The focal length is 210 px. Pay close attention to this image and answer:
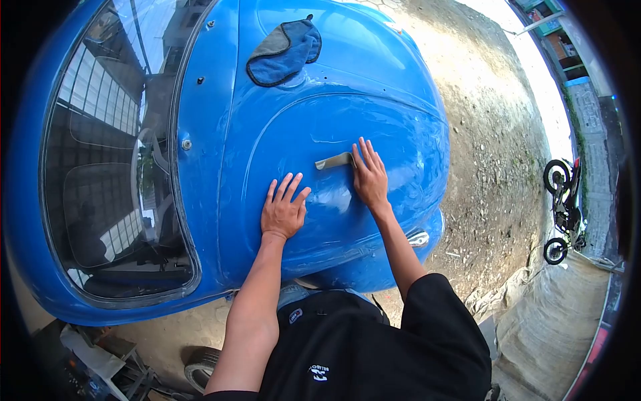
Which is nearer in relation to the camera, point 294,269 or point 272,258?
point 272,258

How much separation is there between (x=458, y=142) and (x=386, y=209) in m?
1.648

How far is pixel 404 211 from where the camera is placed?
0.620 metres

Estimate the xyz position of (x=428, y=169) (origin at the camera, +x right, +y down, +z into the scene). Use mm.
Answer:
(382, -136, 634)

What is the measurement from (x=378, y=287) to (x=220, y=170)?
0.741 m

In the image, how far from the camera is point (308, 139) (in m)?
0.469

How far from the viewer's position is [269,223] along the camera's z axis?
1.496 ft

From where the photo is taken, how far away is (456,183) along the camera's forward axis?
1542 mm

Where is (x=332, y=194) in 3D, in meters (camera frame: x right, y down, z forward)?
(0.035, -0.036, 0.515)

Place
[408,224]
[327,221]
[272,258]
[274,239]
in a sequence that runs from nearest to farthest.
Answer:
[272,258]
[274,239]
[327,221]
[408,224]

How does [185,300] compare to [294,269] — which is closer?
[185,300]

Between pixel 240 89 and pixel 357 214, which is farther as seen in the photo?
pixel 357 214

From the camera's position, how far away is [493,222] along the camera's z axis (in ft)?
5.268

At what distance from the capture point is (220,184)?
429mm

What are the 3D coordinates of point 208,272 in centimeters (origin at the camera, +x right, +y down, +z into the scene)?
(-28.5, 16.5, 46.1)

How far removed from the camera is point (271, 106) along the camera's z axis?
0.429 meters

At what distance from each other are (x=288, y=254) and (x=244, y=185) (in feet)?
0.681

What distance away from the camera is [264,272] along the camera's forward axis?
33.5cm

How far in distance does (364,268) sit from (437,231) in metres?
0.422

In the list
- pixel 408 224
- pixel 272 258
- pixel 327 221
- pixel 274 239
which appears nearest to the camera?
pixel 272 258

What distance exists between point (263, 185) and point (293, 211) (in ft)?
0.302

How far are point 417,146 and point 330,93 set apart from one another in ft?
1.082

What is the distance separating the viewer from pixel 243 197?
17.76 inches
